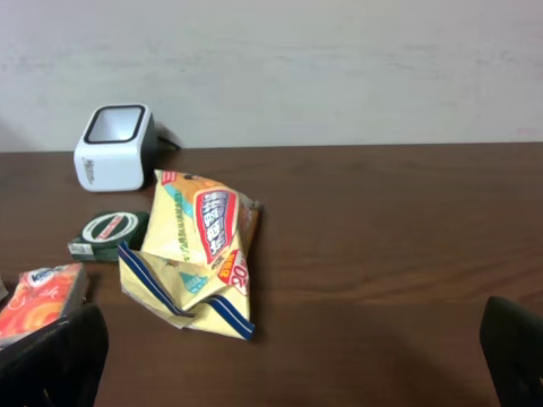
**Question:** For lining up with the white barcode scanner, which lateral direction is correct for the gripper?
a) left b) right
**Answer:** a)

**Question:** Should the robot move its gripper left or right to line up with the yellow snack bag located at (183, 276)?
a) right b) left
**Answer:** b)

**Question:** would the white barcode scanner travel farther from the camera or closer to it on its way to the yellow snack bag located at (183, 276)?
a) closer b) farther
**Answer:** a)

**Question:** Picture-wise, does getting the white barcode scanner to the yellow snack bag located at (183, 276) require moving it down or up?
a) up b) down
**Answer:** b)

